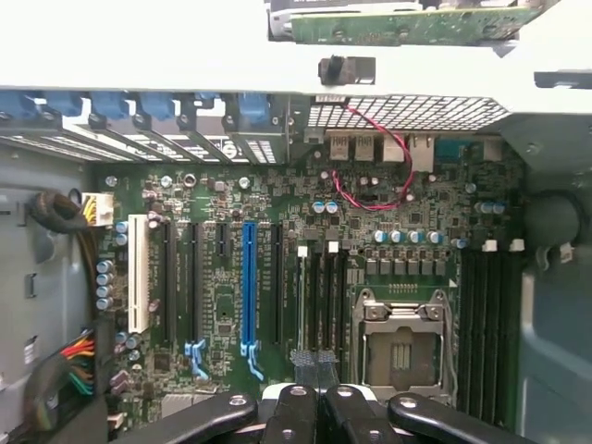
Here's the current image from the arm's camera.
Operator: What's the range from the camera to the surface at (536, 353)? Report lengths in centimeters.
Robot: 26.4 centimeters
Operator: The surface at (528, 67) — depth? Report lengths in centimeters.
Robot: 14.0 centimeters
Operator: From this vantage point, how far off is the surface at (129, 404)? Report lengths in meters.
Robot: 0.281 meters
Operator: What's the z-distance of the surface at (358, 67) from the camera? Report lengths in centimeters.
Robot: 12.5 centimeters
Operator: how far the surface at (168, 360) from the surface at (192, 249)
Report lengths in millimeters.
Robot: 90 millimeters
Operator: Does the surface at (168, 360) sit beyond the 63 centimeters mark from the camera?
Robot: no
